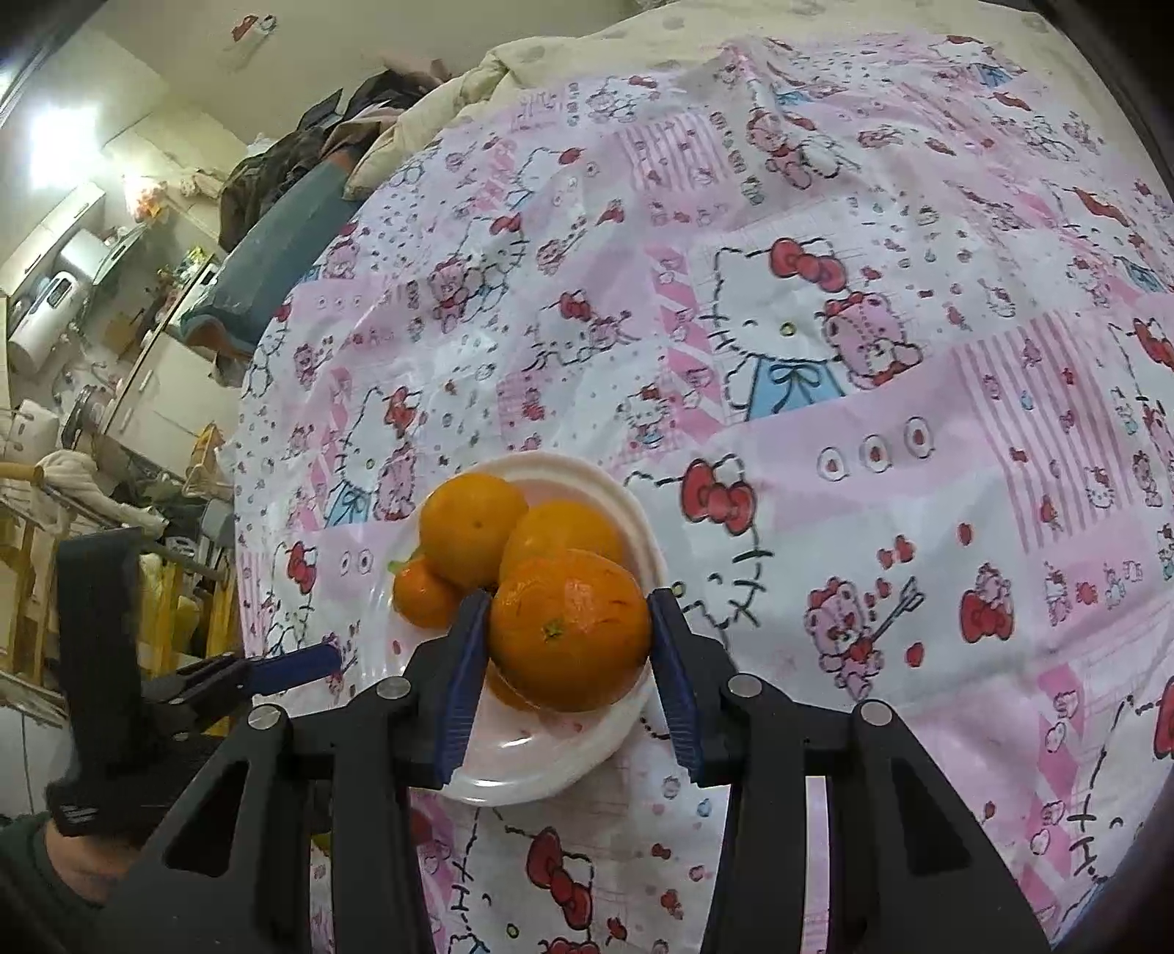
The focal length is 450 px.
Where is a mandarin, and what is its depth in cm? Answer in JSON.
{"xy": [569, 617], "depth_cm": 9.9}
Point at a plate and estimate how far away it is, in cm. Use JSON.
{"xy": [523, 756], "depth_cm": 19.6}
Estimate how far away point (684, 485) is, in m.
0.22
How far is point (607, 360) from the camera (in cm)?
28.1
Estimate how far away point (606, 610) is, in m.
0.10
